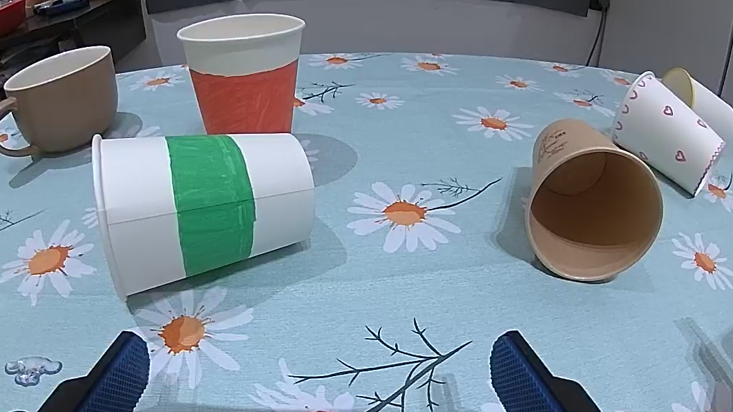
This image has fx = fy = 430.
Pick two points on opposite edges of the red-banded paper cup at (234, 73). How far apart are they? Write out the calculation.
Actual span ≈ 6.2 cm
Edge pixels: (191, 75), (296, 72)
Apparent span = √((296 − 191)² + (75 − 72)²) = 105 px
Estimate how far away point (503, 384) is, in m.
0.102
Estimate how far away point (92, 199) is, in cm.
25.5
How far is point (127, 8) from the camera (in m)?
0.818
